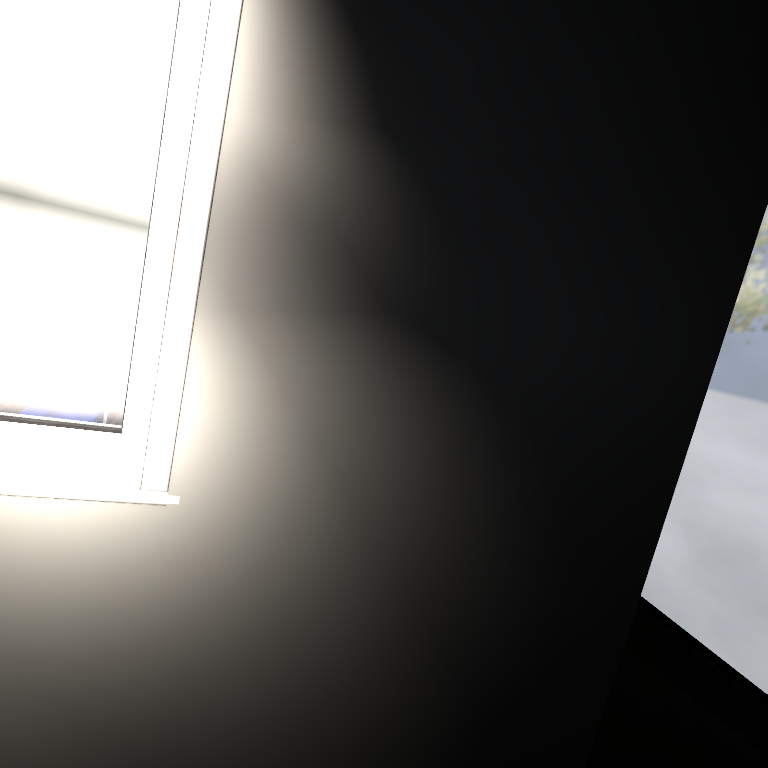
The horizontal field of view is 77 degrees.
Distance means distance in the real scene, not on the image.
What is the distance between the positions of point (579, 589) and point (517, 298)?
0.87m

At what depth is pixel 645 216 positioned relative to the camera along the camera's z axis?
117.3cm

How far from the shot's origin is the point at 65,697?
1.00 metres

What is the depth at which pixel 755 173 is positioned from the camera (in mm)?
1245

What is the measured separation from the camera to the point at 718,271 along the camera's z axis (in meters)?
1.28

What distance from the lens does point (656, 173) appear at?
1.16 m

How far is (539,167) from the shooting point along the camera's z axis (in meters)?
1.06

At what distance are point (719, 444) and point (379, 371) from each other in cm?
278.0

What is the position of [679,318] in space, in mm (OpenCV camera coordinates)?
(786, -174, 1272)

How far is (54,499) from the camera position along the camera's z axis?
91.2 centimetres

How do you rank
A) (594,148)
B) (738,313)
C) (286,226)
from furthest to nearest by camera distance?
(738,313)
(594,148)
(286,226)

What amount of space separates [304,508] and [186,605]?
32.2 cm

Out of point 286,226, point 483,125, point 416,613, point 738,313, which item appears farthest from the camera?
point 738,313

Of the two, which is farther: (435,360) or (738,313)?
(738,313)

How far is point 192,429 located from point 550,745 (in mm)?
1456

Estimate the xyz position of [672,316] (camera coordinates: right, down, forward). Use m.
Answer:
(0.762, -0.178, 1.263)

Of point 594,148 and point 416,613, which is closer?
point 594,148

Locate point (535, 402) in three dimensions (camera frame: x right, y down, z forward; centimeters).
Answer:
(37.8, 4.6, 119.2)

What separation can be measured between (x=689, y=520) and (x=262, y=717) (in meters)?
2.88

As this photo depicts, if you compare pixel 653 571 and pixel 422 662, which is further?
pixel 653 571

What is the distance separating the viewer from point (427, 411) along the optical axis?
110.8 centimetres

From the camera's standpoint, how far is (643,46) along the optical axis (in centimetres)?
107.6

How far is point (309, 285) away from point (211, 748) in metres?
1.10
